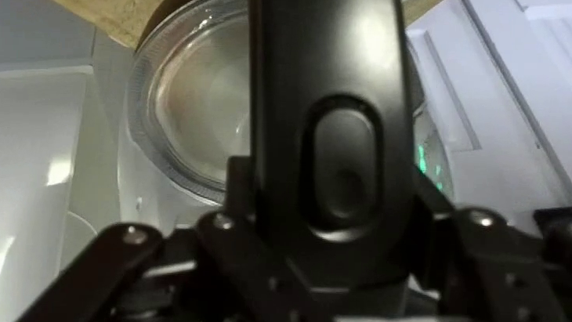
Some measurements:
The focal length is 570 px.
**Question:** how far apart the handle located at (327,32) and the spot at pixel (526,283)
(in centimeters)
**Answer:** 6.9 cm

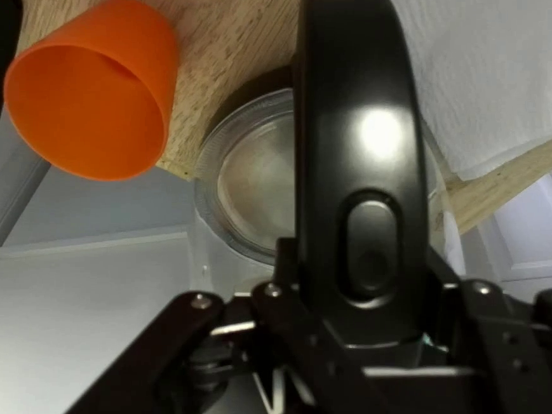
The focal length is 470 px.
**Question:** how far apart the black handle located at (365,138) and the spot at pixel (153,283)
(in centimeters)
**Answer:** 37.8 cm

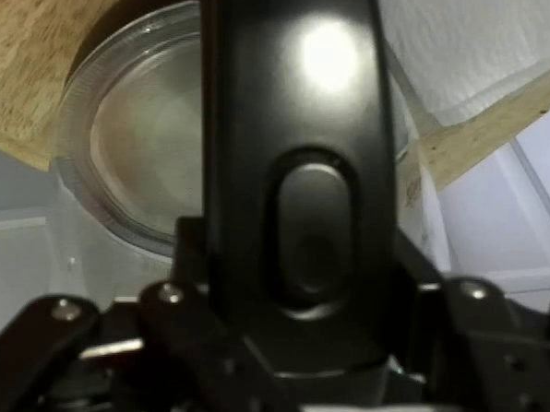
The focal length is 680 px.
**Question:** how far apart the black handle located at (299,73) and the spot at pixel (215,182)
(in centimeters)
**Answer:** 2.8 cm

